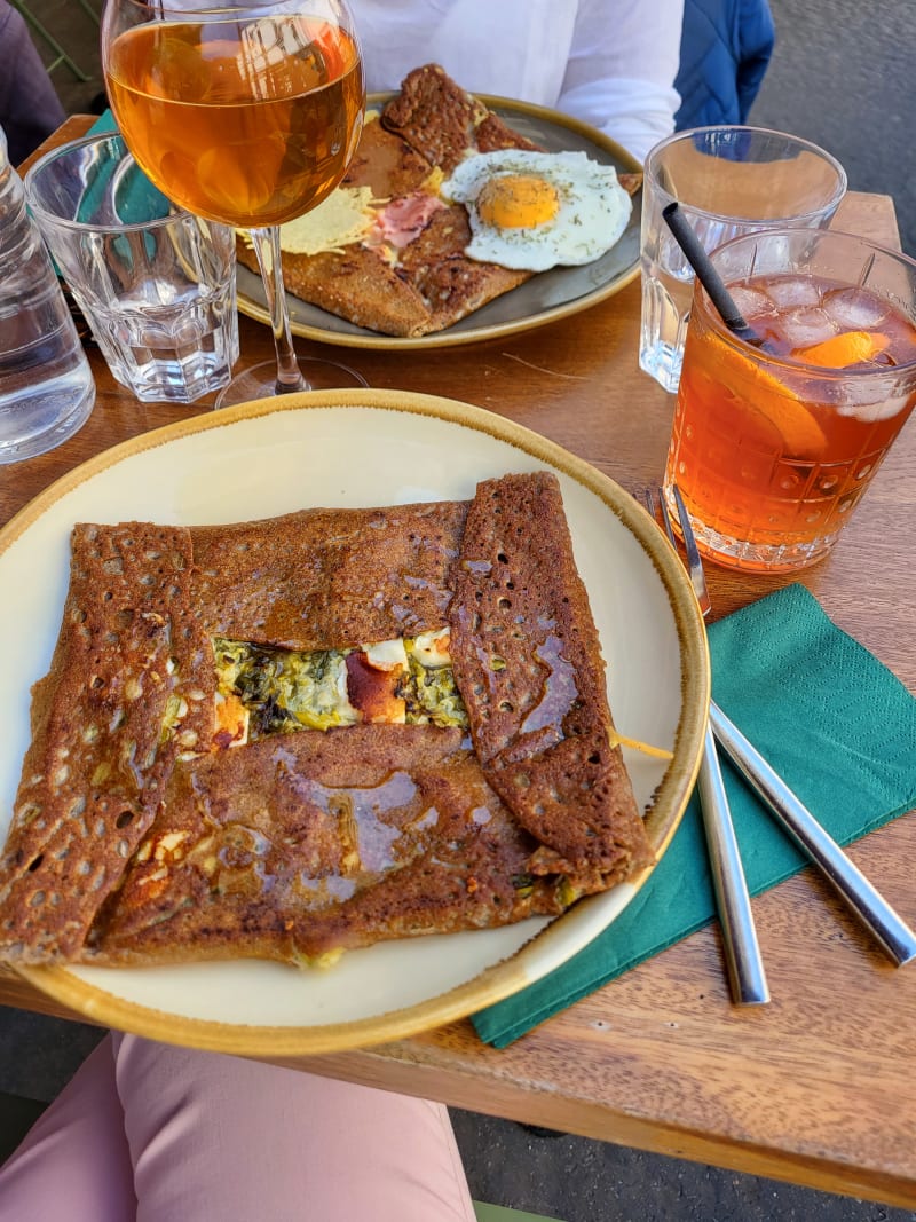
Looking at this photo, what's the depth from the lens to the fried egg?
Roughly 64.9 cm
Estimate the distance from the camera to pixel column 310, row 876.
Roughly 40.4 cm
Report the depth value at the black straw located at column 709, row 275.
Roughly 46.6 cm
